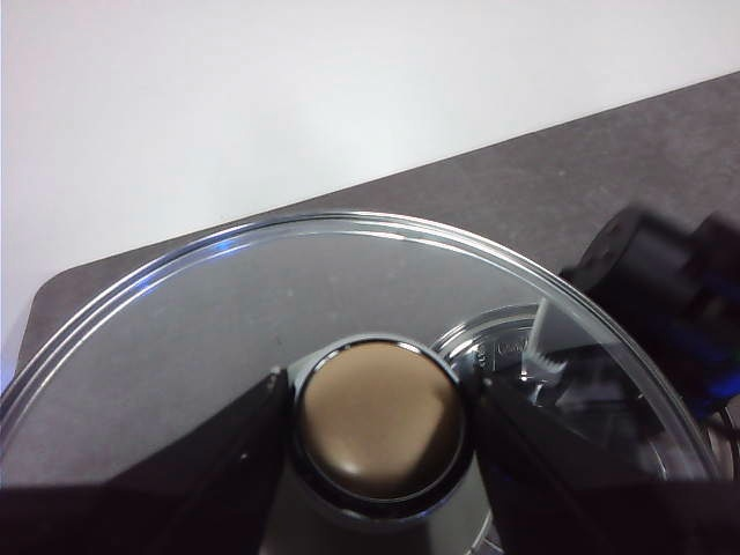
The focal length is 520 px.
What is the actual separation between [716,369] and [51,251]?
2.878 ft

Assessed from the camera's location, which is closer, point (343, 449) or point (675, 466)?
point (343, 449)

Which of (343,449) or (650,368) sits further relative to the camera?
(650,368)

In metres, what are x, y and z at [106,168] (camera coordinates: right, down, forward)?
(-0.390, -0.158, 0.758)

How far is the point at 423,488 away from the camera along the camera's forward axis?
10.7 centimetres

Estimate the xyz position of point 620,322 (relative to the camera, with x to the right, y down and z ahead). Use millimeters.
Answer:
(130, 24, 284)

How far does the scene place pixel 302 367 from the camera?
134 mm

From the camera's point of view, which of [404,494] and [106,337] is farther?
[106,337]

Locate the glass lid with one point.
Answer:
[232, 312]

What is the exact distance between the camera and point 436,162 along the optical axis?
0.899m

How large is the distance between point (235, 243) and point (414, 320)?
0.221ft

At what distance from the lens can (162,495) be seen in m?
0.073

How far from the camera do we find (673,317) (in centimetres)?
27.0

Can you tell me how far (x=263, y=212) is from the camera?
0.876 m

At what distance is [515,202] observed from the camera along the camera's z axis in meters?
0.790

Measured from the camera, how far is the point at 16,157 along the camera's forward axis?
28.08 inches

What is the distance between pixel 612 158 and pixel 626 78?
0.176 m

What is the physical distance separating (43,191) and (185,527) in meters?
0.831
